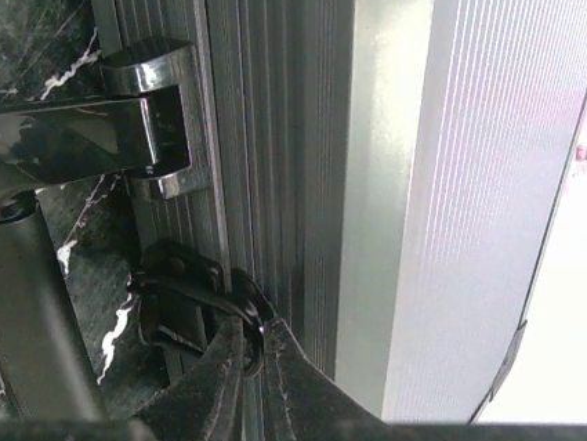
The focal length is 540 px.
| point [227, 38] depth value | 119 mm. |
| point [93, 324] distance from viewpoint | 190 mm. |
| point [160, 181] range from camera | 133 mm. |
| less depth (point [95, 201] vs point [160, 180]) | Point [160, 180]. |
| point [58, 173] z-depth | 127 mm. |
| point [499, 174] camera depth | 192 mm. |
